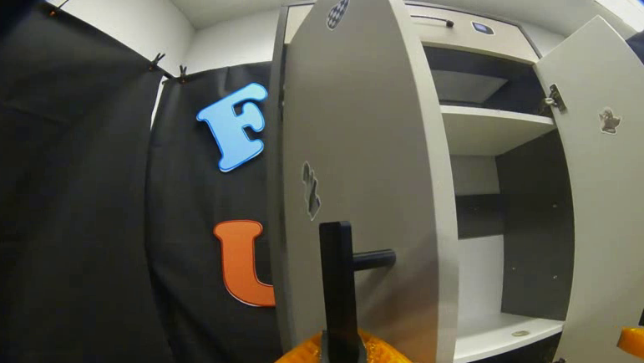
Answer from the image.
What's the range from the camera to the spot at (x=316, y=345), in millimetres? 110 mm, roughly.
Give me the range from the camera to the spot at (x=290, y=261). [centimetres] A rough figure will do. That's 27 cm.
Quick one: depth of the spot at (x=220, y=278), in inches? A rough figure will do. That's 26 in.
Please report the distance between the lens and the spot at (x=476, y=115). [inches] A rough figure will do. It's roughly 12 in from the lens.
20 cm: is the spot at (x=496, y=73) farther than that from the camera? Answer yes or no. yes
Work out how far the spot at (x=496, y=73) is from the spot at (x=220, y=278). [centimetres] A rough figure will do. It comes to 86 cm.
